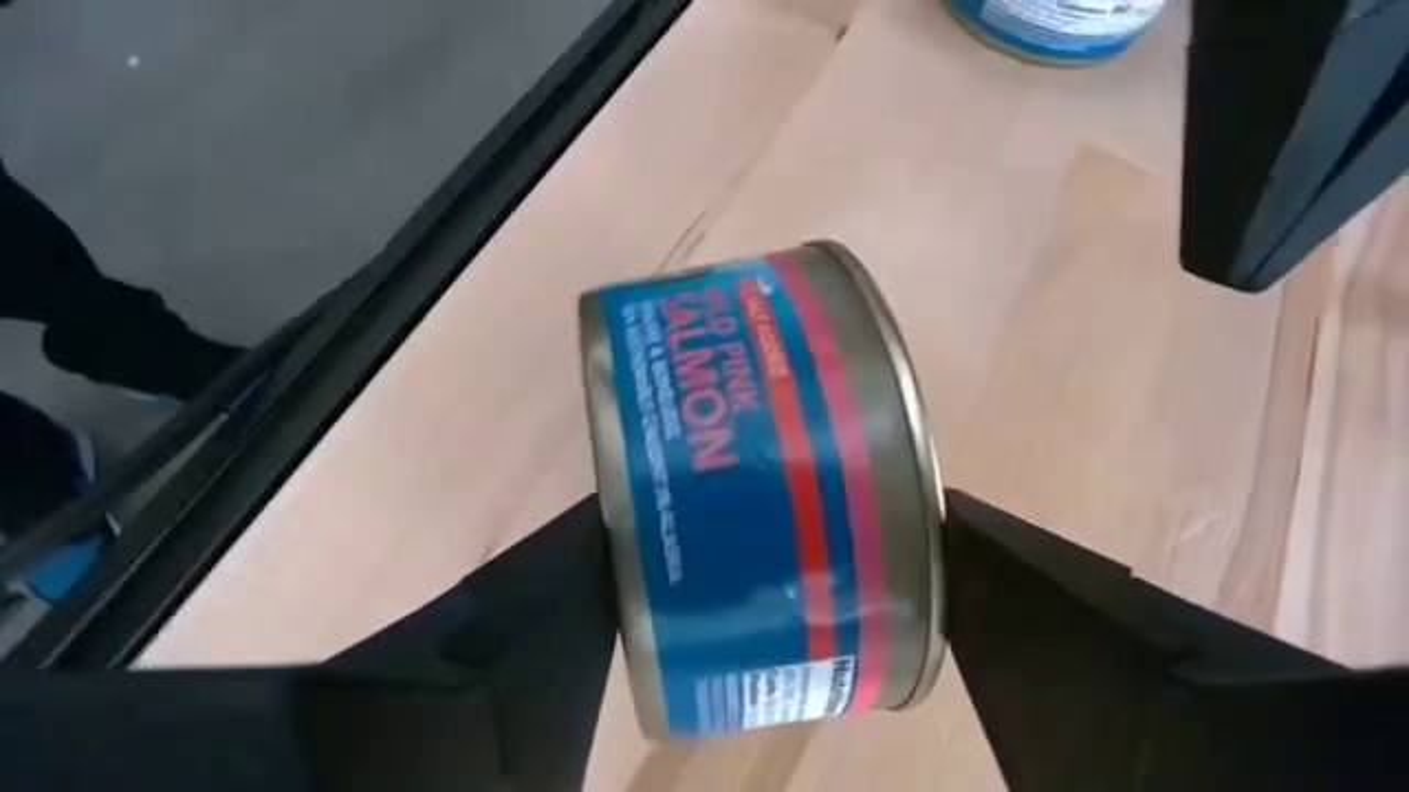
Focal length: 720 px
> Could you tell me how long the salmon can is in the real world? No need to be exact.
Roughly 67 mm.
> Grasp planning: width of the salmon can? No need to be exact.
Looks like 43 mm.
> Find the depth of the salmon can. No need to be exact.
Roughly 90 mm from the viewpoint.
